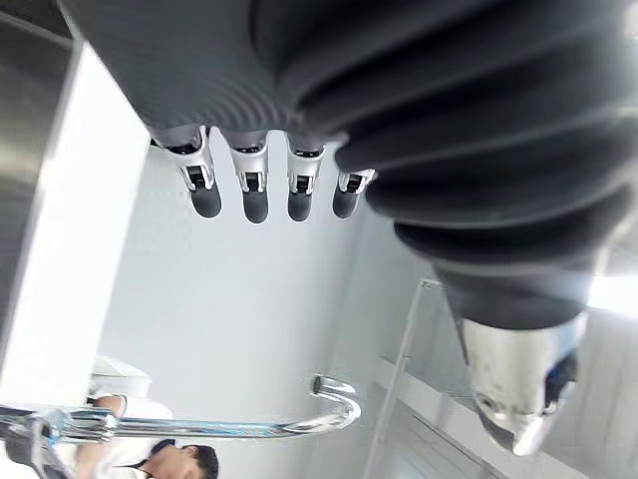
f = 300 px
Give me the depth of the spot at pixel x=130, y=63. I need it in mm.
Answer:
59 mm
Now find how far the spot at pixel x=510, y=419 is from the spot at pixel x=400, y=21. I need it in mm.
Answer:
83 mm
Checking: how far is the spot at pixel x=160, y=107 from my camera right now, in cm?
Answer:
7 cm
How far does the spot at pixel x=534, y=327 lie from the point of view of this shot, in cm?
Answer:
6 cm
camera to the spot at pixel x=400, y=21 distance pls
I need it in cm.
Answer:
4 cm
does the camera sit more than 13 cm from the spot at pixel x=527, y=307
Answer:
Nope
